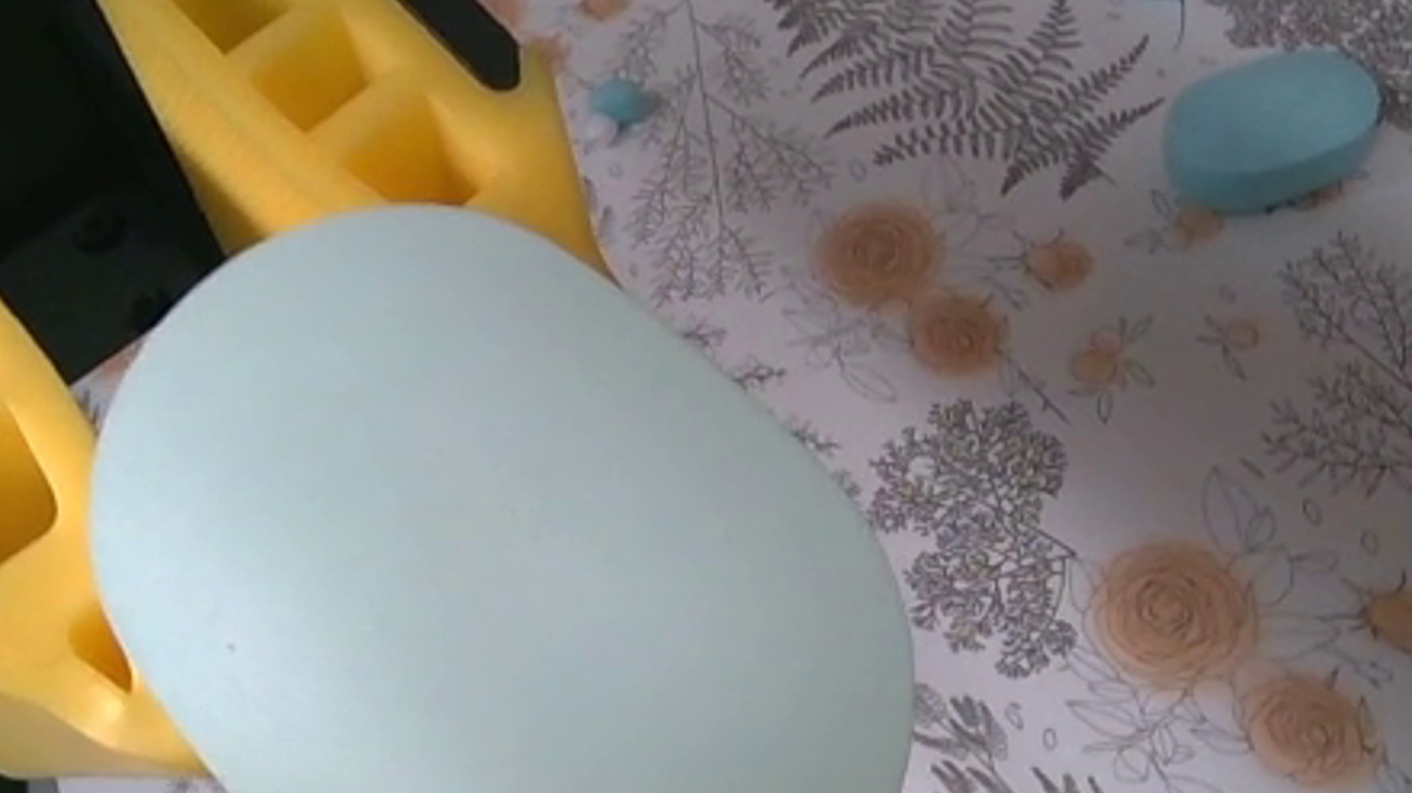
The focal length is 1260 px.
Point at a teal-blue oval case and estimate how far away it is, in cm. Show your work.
Location: (1272, 130)
Opposite edges: (1251, 63), (1296, 200)
Size in the image = sqrt((1296 - 1251)^2 + (200 - 63)^2) = 144 px
Real size ≈ 4.4 cm
Depth = focal length * real size / size in the image = 1260 * 4.4 / 144 = 38.5 cm
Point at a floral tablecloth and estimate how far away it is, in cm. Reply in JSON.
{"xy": [1403, 476], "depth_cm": 33.2}
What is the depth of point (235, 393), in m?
0.080
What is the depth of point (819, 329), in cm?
40.7
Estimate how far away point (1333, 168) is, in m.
0.364
